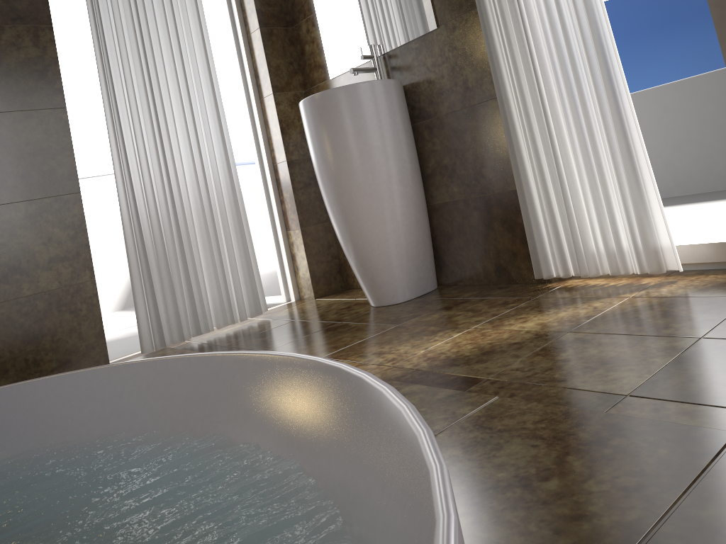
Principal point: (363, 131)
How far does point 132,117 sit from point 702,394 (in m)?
2.30

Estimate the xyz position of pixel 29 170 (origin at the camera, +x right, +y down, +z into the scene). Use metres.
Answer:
(-1.31, 0.15, 2.40)

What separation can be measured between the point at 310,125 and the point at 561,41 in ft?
3.39

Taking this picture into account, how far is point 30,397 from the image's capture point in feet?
4.49

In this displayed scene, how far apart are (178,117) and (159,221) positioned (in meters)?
0.49

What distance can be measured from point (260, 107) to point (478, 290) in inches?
60.1

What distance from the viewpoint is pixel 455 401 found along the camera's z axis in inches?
36.9

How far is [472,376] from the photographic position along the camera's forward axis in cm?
141

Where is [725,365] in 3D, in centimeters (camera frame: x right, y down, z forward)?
(69, 44, 116)

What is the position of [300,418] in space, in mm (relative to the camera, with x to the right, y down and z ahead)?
(-99, 460, 978)

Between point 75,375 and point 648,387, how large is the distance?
1.21m

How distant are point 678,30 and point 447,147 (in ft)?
48.3

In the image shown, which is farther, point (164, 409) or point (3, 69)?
point (3, 69)

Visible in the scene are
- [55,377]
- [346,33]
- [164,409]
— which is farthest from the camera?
[346,33]

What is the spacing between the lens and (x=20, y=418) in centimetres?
134

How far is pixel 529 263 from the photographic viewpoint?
90.8 inches

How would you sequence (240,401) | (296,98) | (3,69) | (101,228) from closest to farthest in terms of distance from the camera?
(240,401), (3,69), (296,98), (101,228)

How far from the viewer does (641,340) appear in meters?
1.41

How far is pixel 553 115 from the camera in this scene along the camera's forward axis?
211cm

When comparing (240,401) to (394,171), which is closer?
(240,401)

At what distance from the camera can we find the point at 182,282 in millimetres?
2658

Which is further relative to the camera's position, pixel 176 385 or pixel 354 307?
pixel 354 307

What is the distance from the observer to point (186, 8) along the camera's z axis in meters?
2.96
